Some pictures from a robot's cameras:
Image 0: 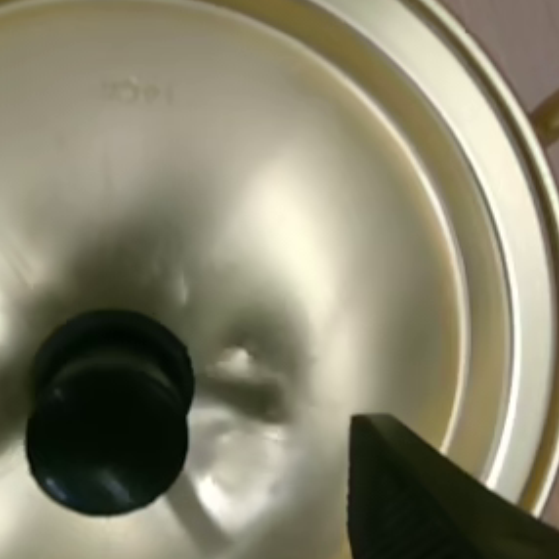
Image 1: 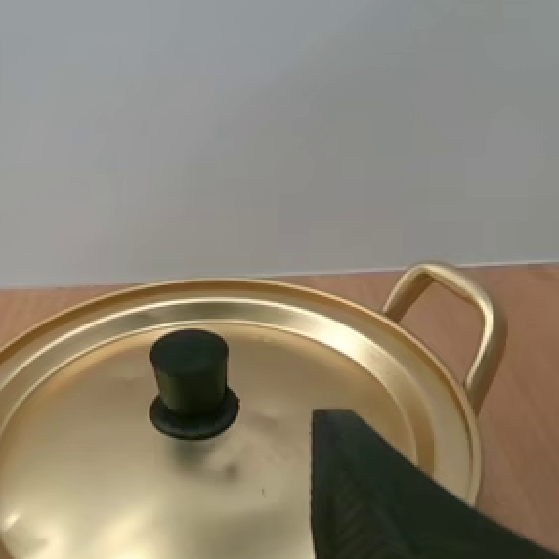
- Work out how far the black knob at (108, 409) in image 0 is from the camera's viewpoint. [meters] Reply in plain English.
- 0.111 meters.
